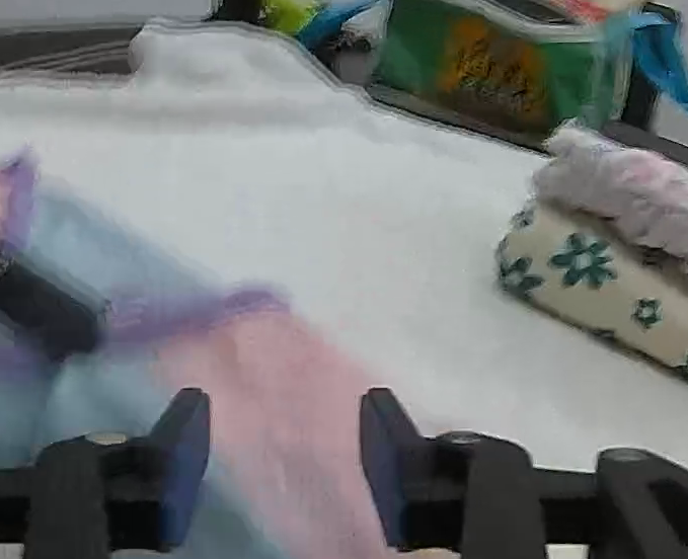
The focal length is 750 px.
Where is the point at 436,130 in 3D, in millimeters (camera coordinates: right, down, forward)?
(85, -135, 677)

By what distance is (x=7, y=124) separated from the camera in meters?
0.514

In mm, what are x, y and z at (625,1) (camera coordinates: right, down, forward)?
(730, -693, 1749)

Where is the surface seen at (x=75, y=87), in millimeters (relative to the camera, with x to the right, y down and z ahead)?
(-211, -150, 558)

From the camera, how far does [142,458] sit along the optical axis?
3.89 inches

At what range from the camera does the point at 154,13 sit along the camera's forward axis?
2.552 metres

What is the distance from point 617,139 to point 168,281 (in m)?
0.714

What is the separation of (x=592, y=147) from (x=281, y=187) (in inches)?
8.39

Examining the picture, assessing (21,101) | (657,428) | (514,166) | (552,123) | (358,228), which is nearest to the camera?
(657,428)

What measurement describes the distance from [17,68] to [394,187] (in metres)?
0.404

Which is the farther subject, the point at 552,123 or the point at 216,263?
the point at 552,123

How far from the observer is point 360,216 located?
1.604 ft

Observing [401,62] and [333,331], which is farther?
[401,62]

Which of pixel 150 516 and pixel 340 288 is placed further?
pixel 340 288

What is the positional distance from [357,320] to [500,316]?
8.4 cm

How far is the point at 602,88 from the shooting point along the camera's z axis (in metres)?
0.784

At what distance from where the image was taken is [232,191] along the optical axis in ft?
1.575

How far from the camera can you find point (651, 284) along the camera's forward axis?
36.9 cm

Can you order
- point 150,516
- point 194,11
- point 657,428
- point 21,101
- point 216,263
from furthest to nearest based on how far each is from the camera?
point 194,11 > point 21,101 > point 216,263 > point 657,428 > point 150,516

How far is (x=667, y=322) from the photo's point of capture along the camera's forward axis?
36.3 centimetres

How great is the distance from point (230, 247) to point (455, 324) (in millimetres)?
127

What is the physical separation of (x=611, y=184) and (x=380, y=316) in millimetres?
136

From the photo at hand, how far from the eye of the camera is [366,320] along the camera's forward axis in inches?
14.33
